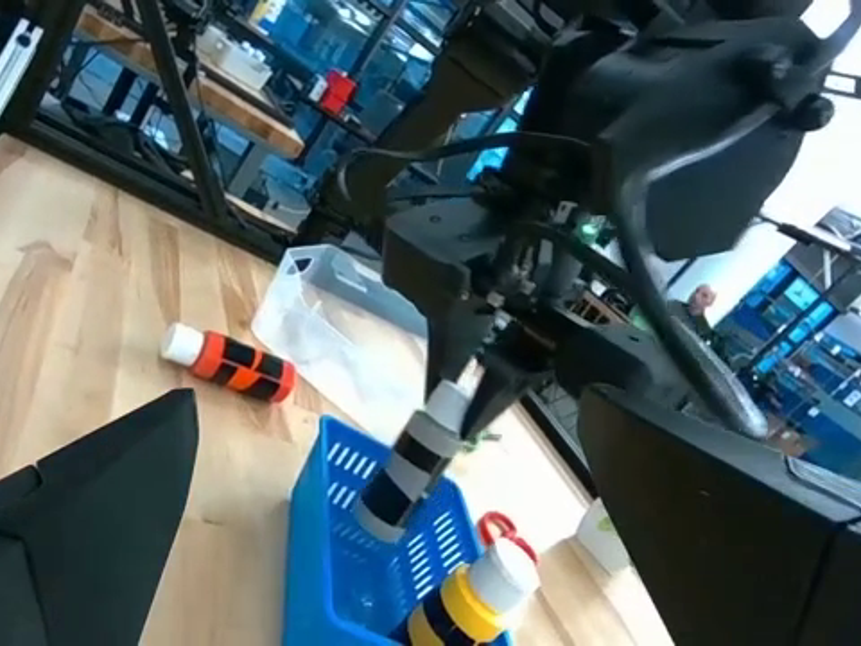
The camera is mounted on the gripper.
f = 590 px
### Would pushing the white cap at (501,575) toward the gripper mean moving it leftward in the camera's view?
yes

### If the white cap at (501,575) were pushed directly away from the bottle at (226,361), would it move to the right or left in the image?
right

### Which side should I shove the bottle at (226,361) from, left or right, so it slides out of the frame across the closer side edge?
right

